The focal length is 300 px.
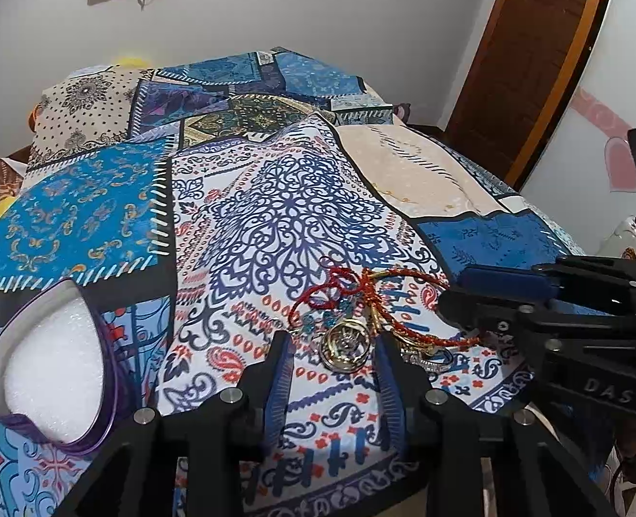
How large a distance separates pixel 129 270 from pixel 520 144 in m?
1.912

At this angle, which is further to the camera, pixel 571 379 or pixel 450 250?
pixel 450 250

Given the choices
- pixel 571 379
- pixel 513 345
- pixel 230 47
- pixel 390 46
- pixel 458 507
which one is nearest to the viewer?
pixel 458 507

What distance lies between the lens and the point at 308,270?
14.9cm

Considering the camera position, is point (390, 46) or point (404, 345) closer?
point (404, 345)

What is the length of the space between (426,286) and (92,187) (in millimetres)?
302

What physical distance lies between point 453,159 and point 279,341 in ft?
1.048

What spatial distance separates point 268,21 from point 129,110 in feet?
3.458

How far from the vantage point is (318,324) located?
13.2 centimetres

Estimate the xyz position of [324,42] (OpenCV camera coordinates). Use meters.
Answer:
(0.018, -1.133, 1.249)

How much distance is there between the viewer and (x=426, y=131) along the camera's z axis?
6.725 ft

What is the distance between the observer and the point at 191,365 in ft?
0.358

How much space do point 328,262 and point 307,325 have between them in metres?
0.038

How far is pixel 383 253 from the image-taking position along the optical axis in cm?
16.6

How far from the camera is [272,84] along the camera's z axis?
0.580 metres

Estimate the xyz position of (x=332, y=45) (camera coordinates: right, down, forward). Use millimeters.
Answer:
(60, -1134, 1279)

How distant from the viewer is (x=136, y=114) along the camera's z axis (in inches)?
17.00

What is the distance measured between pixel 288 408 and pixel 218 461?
0.053m

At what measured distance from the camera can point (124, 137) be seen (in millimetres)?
395

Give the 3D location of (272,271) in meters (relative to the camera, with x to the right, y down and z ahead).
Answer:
(-0.022, 0.007, 0.144)

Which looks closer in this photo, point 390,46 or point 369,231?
point 369,231

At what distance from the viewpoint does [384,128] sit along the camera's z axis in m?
0.380

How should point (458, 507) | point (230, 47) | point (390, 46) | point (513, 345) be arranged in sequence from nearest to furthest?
1. point (458, 507)
2. point (513, 345)
3. point (230, 47)
4. point (390, 46)
